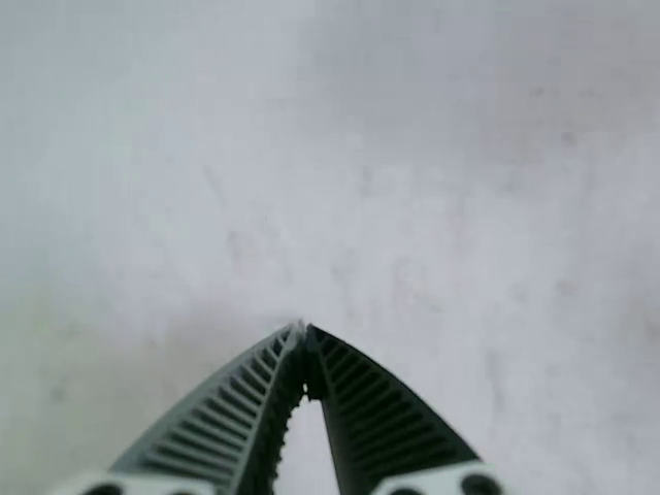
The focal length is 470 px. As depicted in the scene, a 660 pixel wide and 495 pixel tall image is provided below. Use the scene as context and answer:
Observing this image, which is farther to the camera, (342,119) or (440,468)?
(342,119)

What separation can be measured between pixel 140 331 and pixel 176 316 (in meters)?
0.014

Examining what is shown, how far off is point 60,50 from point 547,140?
7.92 inches

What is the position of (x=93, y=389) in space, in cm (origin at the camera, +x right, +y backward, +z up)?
(-7.9, -16.4, -5.1)

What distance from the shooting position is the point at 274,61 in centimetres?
19.0

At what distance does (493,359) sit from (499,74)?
0.347 feet

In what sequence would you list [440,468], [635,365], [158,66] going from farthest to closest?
[158,66], [635,365], [440,468]

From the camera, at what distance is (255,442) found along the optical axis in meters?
0.086

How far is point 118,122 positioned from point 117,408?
110mm

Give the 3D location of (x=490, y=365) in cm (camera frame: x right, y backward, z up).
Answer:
(5.7, -15.7, -4.1)

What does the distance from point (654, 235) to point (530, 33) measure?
0.288 feet

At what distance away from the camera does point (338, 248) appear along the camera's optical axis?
0.170 meters

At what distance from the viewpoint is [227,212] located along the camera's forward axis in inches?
6.94

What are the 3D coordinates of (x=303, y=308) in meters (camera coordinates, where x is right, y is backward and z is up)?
(-0.005, -0.165, -0.024)

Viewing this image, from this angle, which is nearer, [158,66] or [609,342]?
[609,342]

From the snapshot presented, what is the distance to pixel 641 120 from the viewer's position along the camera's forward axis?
171 mm

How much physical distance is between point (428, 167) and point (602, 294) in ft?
0.240

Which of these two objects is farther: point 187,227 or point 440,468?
point 187,227

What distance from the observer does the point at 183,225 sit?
0.177 metres

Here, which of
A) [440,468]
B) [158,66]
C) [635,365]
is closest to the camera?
[440,468]

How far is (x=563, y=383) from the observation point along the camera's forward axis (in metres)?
0.154

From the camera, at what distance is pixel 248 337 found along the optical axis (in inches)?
6.46

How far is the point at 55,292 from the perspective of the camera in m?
0.174
